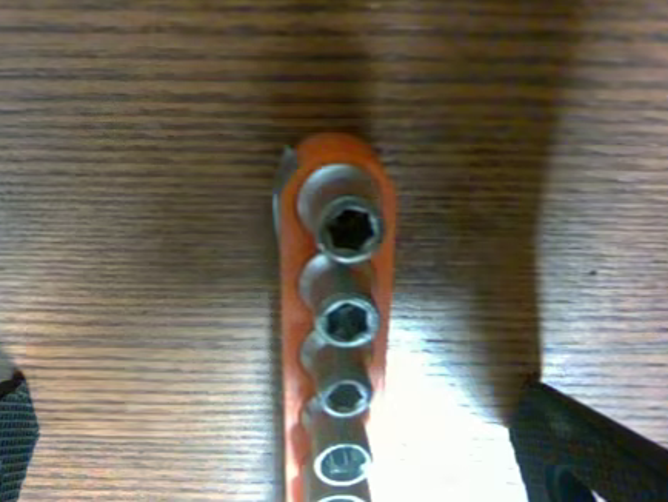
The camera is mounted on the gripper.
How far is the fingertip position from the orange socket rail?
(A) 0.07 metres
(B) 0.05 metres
(B) 0.05 metres
